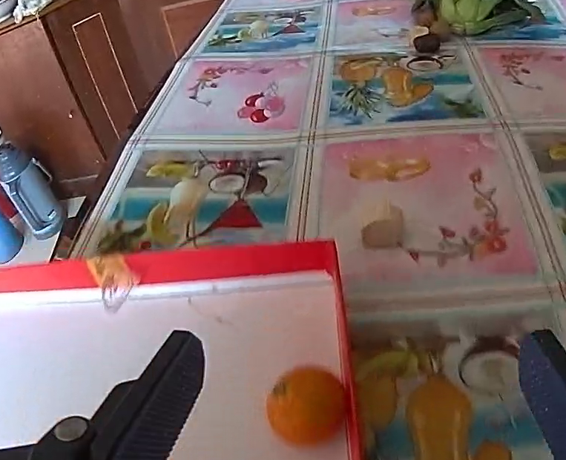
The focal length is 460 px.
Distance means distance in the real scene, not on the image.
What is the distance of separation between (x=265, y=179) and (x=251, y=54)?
0.195 m

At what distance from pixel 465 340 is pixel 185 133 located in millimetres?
254

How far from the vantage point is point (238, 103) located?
1.213ft

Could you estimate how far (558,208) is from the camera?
233 mm

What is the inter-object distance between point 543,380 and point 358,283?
0.145 m

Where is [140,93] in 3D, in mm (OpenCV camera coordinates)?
(-482, -441, 1414)

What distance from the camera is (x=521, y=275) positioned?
0.689ft

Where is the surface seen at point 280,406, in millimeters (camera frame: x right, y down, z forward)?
(-2, 63, 154)

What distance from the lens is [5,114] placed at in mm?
1342

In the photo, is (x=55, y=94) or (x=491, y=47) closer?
(x=491, y=47)

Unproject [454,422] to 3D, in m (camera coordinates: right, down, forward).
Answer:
(0.069, 0.081, 0.169)

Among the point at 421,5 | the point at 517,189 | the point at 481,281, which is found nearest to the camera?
the point at 481,281

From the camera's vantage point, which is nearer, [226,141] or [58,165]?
[226,141]

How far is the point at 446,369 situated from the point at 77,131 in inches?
57.61

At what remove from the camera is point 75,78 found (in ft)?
4.124

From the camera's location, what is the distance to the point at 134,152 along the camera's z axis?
0.336 metres

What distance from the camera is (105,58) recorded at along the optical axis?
127.6 centimetres

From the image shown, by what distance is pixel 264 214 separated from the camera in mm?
276

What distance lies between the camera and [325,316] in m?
0.206

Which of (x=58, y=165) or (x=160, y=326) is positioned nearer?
(x=160, y=326)

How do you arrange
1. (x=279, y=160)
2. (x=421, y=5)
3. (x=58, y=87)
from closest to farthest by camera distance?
(x=279, y=160)
(x=421, y=5)
(x=58, y=87)

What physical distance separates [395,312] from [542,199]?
4.70 inches

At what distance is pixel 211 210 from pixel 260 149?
65 mm
